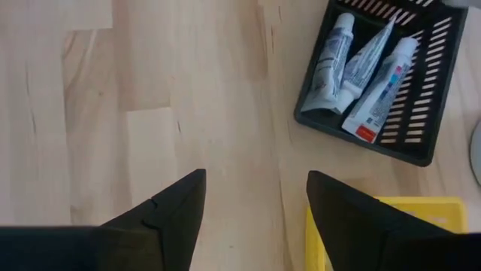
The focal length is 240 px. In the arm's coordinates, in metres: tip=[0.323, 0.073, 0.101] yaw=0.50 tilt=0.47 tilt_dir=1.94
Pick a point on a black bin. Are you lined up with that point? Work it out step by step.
Black bin: pixel (421, 113)
Going straight down, the gripper lands at: (242, 171)
Error right in the image: about 0.146 m
Error up in the image: about 0.048 m
Image right, in the arm's axes = (cos(yaw), sin(yaw)) = (cos(0.50), sin(0.50)) = (0.878, 0.479)
Image up, in the arm's axes = (-sin(yaw), cos(yaw)) = (-0.479, 0.878)
Move = error right * image right + error up * image up = 0.146 * (0.878, 0.479) + 0.048 * (-0.479, 0.878) = (0.105, 0.112) m
Goal = tip + move = (0.323, 0.073) + (0.105, 0.112) = (0.428, 0.185) m
Distance to move = sqrt(0.105^2 + 0.112^2) = 0.154 m
Lined up (within 0.02 m)? 0.154 >= 0.02, so no
